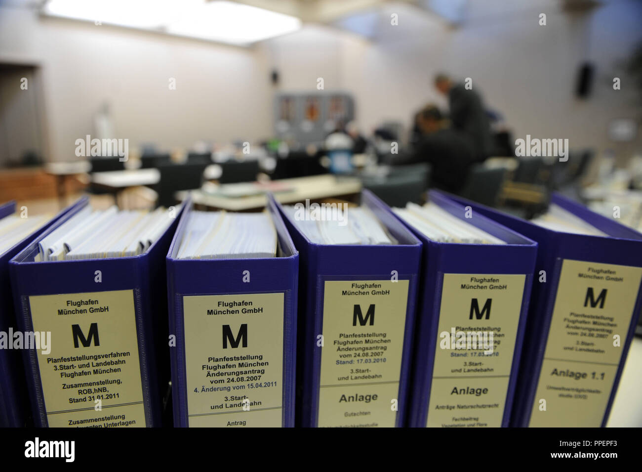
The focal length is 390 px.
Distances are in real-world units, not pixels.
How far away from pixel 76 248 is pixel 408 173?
2063 mm

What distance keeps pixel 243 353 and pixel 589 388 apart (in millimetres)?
530

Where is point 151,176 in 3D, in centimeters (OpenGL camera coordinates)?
(-182, 64, -425)

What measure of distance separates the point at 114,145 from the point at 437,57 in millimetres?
7671

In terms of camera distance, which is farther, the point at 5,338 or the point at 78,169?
the point at 78,169

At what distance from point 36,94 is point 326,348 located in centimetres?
974

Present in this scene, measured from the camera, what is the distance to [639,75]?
7.02 metres

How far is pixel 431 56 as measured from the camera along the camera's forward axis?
375 inches

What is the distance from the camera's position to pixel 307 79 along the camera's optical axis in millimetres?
11219

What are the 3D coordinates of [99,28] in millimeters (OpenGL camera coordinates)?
(-4741, 4420, -8422)

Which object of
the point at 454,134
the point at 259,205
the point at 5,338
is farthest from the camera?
the point at 454,134

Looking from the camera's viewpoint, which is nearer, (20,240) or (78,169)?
(20,240)

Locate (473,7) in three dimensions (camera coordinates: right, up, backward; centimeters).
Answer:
(335, 501, -863)

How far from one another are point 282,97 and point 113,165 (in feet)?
22.3

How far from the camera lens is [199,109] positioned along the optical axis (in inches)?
399

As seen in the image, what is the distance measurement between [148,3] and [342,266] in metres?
7.90

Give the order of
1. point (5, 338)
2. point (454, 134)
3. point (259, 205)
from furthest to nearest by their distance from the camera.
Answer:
point (454, 134), point (259, 205), point (5, 338)

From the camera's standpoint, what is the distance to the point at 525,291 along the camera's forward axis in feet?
1.80

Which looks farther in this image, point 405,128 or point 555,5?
point 405,128

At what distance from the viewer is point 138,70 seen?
9078 mm

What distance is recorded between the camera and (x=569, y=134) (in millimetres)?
7984

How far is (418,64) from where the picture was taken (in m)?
9.80

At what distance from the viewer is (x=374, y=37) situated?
10.5 metres
